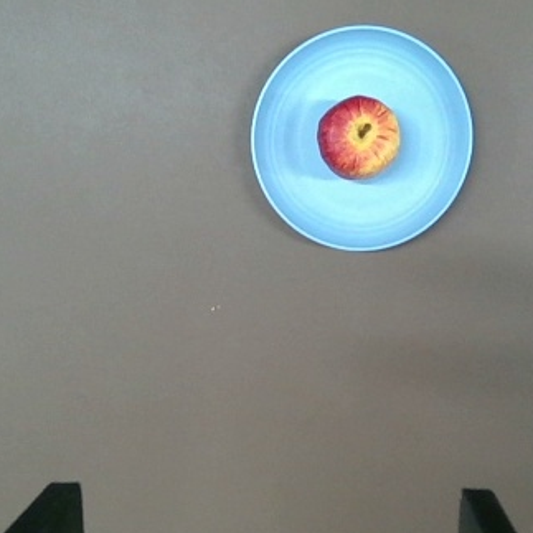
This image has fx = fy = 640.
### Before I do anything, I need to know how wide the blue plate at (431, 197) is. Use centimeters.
19.9 cm

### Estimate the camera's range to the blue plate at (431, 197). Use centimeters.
59.3 cm

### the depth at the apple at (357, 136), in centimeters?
52.7 cm

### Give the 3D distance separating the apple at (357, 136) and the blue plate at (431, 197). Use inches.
4.2 in

